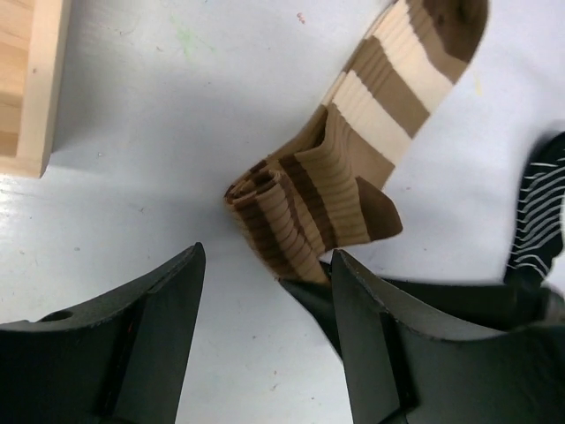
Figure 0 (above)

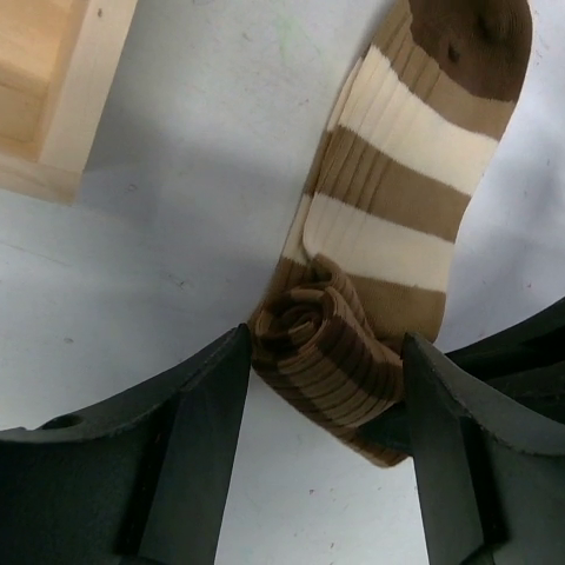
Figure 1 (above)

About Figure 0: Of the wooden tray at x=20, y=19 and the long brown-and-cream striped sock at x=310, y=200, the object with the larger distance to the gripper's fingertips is the wooden tray.
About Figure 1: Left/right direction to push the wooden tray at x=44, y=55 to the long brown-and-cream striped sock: right.
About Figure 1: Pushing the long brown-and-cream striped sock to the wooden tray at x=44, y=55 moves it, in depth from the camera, closer
